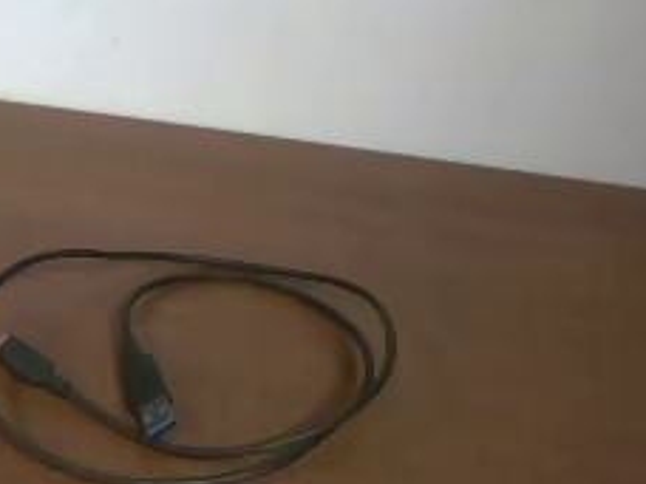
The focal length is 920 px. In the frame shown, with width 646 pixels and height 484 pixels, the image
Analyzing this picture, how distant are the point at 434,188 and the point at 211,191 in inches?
5.81

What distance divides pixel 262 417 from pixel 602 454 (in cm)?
13.9

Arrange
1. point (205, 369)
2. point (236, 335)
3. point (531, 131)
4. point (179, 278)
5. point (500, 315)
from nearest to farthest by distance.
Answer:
point (205, 369), point (236, 335), point (179, 278), point (500, 315), point (531, 131)

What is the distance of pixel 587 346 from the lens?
48.2cm

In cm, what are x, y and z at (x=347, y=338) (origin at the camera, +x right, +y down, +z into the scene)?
(0.9, 4.5, 44.1)

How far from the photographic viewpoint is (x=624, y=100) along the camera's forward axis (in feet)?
2.126

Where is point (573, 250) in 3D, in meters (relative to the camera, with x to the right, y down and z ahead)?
(0.136, 0.005, 0.569)

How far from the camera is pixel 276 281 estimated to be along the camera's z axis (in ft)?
1.549

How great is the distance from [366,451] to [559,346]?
0.458 ft

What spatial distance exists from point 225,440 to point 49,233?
0.552ft

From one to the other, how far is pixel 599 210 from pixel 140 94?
30.0 cm

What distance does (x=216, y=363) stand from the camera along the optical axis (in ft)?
1.324

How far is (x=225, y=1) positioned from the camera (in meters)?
0.591

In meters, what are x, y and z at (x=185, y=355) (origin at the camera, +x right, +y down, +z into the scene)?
(-0.061, 0.050, 0.403)

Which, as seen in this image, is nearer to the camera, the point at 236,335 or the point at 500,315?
the point at 236,335

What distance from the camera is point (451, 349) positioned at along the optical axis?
453 millimetres

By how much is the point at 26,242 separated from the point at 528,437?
250 mm

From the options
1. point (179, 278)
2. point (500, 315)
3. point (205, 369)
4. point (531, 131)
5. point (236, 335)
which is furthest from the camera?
point (531, 131)

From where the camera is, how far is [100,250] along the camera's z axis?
461 mm

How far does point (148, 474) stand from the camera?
336 mm

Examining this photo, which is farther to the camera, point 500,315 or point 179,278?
point 500,315

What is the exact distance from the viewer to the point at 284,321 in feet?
1.457
